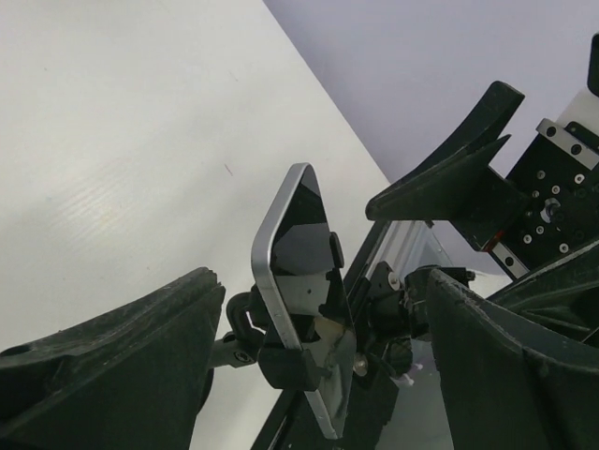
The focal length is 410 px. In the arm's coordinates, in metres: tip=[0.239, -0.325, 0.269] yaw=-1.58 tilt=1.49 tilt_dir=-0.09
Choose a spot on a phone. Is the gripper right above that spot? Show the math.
Phone: pixel (297, 262)
Spot straight below the gripper: (289, 288)
Offset right in the picture ≈ 0.006 m
Offset up in the picture ≈ 0.014 m
Picture right, in the arm's axes = (cos(yaw), sin(yaw)) = (cos(-1.58), sin(-1.58)) = (-0.009, -1.000)
Picture up, in the arm's axes = (-sin(yaw), cos(yaw)) = (1.000, -0.009)
Move = offset right × picture right + offset up × picture up = 0.006 × (-0.009, -1.000) + 0.014 × (1.000, -0.009) = (0.014, -0.006) m
Target = tip + move = (0.239, -0.325) + (0.014, -0.006) = (0.253, -0.331) m
Distance to move = √(0.014² + (-0.006)²) = 0.015 m
Lined up (within 0.02 m)? 0.015 < 0.02, so yes
